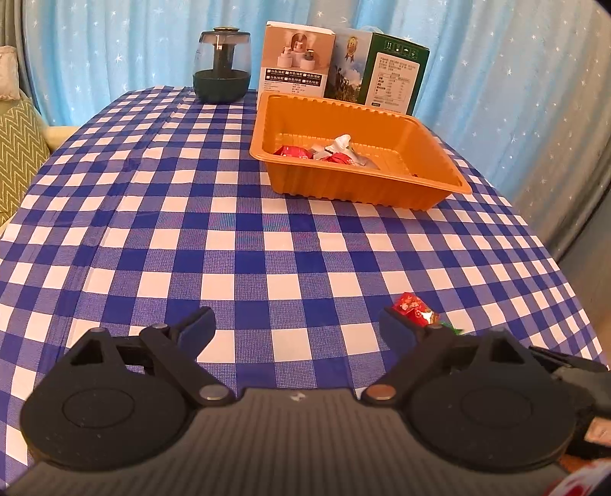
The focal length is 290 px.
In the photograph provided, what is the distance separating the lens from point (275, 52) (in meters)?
0.454

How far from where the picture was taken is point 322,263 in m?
0.267

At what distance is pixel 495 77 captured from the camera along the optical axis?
2.038ft

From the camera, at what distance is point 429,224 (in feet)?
1.122

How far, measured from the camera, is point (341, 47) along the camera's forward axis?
0.485m

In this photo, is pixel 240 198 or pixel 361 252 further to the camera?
pixel 240 198

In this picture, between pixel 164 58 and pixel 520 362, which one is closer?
pixel 520 362

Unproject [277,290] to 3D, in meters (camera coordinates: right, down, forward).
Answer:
(-0.017, 0.042, 0.239)

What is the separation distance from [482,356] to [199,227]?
0.862 ft

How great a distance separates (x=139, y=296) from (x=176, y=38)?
2.814ft

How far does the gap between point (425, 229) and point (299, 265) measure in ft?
0.583

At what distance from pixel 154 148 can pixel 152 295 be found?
25.8 centimetres

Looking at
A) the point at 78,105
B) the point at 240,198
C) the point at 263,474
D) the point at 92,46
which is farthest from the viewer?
the point at 78,105

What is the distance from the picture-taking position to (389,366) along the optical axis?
200 millimetres

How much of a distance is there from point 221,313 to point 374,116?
1.273 feet

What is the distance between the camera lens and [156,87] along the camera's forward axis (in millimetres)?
610

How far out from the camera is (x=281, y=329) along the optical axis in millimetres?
213

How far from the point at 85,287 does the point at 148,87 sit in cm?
89.4

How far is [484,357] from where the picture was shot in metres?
0.066

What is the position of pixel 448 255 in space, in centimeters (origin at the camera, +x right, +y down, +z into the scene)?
(17.9, 1.7, 30.6)

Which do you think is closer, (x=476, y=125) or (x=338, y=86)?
(x=338, y=86)

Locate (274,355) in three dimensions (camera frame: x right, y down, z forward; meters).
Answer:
(-0.017, 0.083, 0.195)

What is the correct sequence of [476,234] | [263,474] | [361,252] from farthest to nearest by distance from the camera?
[476,234]
[361,252]
[263,474]
